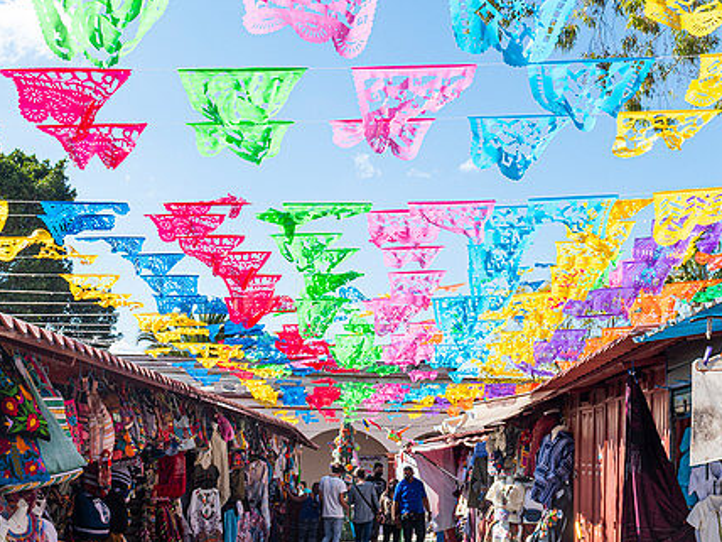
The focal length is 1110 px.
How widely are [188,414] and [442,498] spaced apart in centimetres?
2059

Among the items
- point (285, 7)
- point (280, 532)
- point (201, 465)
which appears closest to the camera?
point (285, 7)

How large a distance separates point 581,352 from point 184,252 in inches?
286

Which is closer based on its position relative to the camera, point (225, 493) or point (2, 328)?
point (2, 328)

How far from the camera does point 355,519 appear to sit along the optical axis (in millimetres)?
22377

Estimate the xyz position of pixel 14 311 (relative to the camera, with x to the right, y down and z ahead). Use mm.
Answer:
(-6713, 789, 21549)

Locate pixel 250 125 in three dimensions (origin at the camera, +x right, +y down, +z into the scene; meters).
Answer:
(-0.72, -0.95, 7.25)

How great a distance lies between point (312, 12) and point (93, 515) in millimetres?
4910

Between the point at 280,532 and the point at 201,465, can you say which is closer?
the point at 201,465

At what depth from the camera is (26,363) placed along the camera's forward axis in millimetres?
7440

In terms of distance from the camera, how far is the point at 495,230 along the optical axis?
9.89 meters

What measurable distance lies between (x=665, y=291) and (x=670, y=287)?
1.77 feet

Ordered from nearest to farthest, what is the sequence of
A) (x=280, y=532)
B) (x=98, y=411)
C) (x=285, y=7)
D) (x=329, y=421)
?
(x=285, y=7) < (x=98, y=411) < (x=280, y=532) < (x=329, y=421)

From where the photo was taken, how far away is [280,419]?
95.2 ft

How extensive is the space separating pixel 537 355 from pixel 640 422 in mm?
8264

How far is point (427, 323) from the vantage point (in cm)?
1462

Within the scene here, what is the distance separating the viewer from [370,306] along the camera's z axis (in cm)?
1390

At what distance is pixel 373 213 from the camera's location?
9.92 metres

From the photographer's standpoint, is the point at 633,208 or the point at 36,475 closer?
the point at 36,475

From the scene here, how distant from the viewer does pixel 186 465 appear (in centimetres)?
1387

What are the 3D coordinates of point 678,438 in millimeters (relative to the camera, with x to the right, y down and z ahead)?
(2502, 1314, 8691)

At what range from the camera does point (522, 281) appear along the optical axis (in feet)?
39.3

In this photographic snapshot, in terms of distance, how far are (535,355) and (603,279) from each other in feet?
17.7
